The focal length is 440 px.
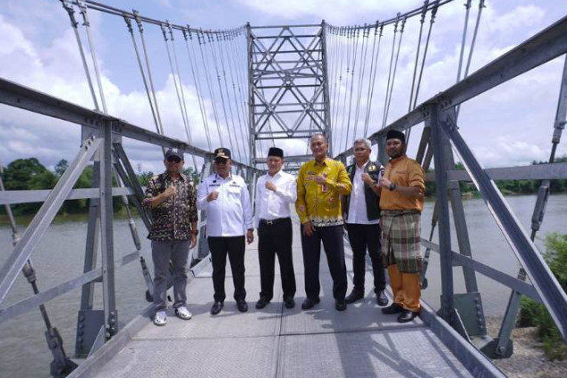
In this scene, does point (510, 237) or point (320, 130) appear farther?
point (320, 130)

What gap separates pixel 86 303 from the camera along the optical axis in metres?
2.52

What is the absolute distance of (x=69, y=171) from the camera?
2072mm

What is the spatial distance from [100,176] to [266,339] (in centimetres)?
126

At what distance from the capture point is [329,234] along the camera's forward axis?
9.56 ft

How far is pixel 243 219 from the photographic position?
122 inches

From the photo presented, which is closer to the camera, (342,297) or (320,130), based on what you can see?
(342,297)

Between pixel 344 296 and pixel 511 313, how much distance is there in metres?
0.98

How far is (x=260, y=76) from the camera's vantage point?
49.7 ft

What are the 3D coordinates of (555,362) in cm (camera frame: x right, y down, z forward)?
(398, 252, 659)

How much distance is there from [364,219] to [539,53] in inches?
65.7

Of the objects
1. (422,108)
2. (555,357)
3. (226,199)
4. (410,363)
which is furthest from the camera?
(555,357)

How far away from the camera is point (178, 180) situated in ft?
9.63

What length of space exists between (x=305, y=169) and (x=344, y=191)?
332 millimetres

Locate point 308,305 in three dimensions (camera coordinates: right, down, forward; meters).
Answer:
(0.17, 0.76, 2.97)

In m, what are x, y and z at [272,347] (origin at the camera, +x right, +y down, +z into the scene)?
(-0.06, 0.80, 2.34)

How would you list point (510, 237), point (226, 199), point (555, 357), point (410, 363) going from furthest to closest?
point (555, 357) → point (226, 199) → point (410, 363) → point (510, 237)

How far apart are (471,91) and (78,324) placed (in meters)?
2.41

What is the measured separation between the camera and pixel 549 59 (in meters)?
1.47

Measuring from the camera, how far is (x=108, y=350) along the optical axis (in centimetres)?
224

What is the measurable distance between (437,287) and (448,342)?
27.8 ft

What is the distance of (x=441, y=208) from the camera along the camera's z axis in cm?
251

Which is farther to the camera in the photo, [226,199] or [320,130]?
[320,130]
